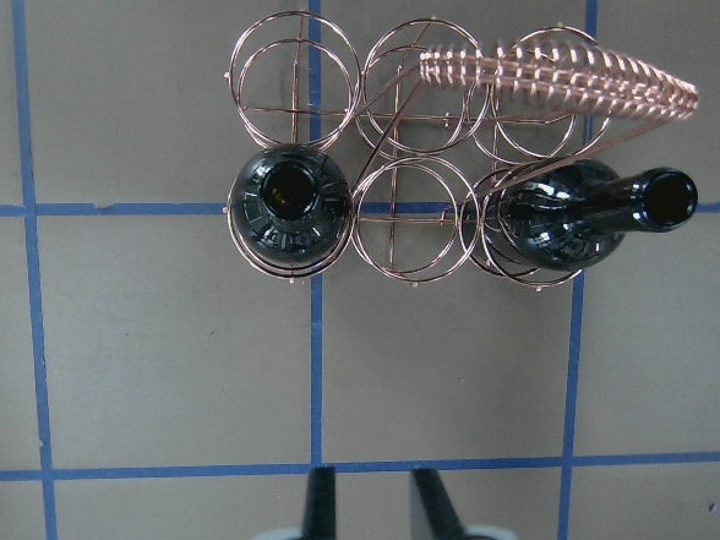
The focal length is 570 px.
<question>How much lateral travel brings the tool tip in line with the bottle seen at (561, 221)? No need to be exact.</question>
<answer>The sideways correction needed to align the end effector with the bottle seen at (561, 221) is 12cm right.</answer>
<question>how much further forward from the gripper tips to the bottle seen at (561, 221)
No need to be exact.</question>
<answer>Measured along the approach axis, the fingertips are short of the bottle seen at (561, 221) by 18cm.</answer>
